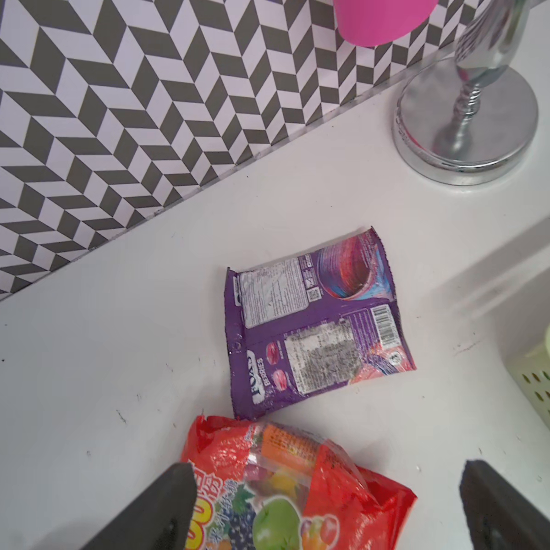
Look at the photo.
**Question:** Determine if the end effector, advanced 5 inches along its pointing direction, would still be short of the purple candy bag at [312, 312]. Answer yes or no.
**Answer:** yes

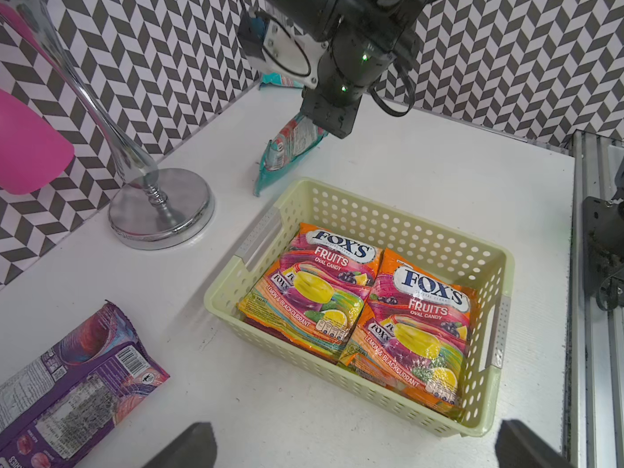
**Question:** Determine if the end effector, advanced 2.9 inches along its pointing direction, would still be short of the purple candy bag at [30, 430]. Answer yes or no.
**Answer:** yes

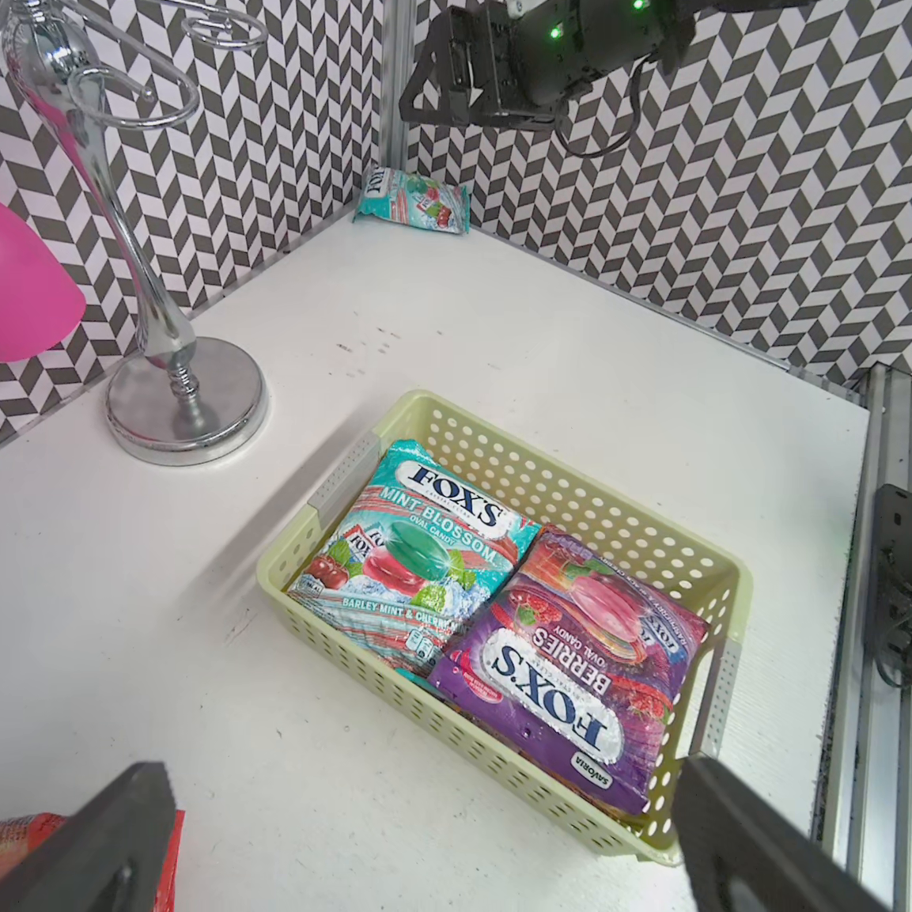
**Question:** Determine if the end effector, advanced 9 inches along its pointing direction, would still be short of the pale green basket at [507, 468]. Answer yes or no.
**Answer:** yes

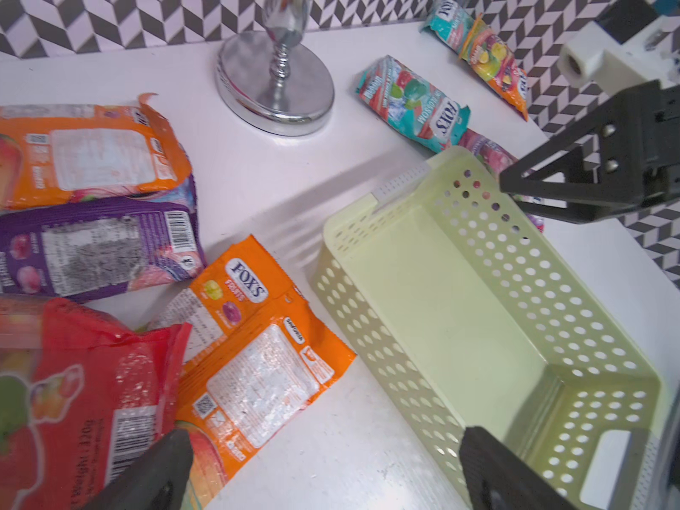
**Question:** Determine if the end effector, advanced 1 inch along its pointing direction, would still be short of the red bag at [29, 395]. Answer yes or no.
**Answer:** yes

